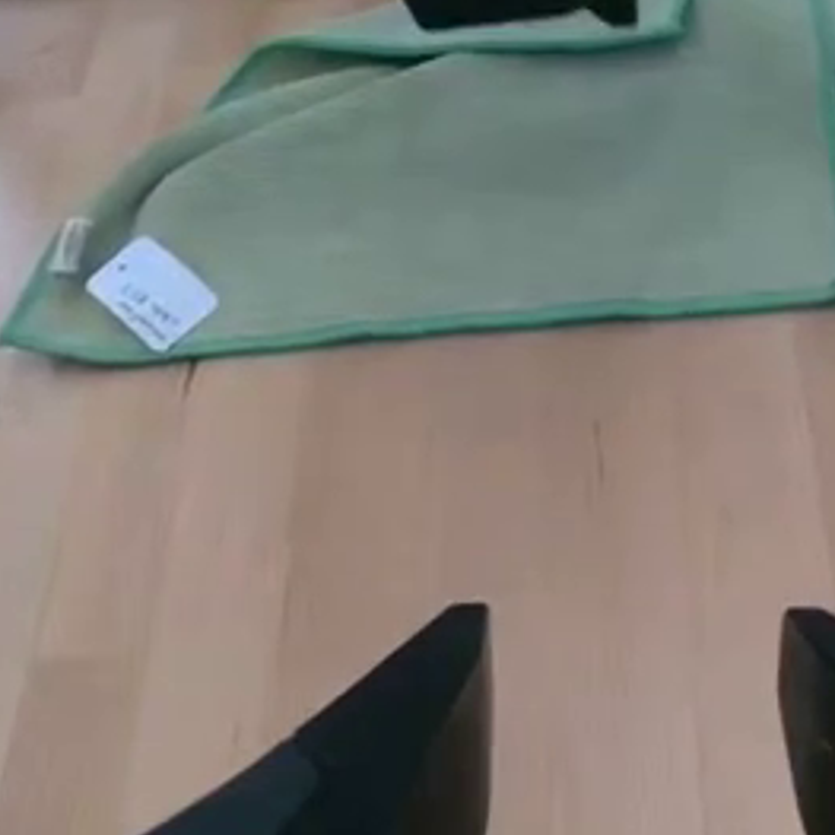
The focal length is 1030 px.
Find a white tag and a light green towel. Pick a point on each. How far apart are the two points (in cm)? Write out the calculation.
White tag: at (147, 284), depth ~ 43.4 cm
Light green towel: at (563, 169), depth ~ 44.1 cm
Difference across the image ~ 18.3 cm
Depth difference = 44.1 - 43.4 = 0.7 cm
Total distance = sqrt(difference across the image**2 + depth difference**2) = sqrt(18.3**2 + 0.7**2) = 18.3 cm
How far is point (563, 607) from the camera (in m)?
0.348
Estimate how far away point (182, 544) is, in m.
0.384
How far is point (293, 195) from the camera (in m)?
0.457
